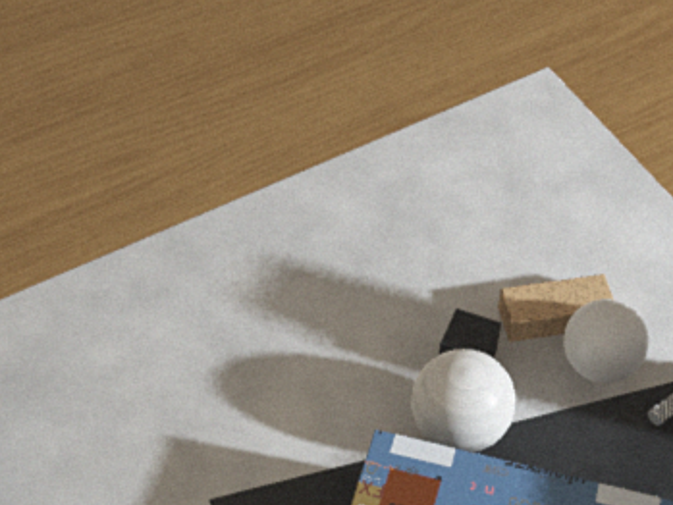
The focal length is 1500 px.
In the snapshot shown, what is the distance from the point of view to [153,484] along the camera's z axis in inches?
37.70

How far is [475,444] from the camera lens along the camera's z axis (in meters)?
0.940

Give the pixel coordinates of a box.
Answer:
(548, 305)

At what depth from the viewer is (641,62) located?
7.346 ft

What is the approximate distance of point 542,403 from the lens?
39.38 inches

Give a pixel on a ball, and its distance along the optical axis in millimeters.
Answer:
(463,399), 927 millimeters

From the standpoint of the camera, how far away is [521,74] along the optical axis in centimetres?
221.8
